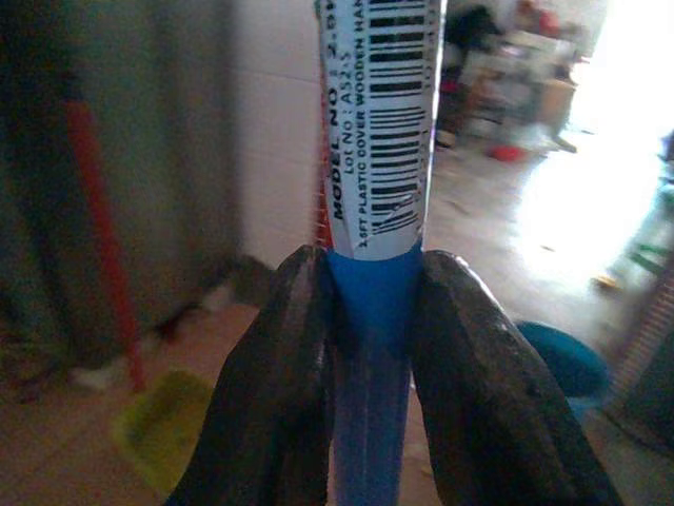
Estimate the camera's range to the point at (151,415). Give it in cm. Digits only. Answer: 95.1
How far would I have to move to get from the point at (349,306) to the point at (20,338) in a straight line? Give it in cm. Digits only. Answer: 122.0
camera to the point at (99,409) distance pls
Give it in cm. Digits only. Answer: 100.3
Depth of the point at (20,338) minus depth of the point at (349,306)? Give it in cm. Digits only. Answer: 93.2
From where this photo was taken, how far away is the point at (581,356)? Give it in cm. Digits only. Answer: 99.0
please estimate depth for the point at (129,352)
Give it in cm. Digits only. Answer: 88.1
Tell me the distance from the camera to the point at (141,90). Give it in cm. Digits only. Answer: 92.7
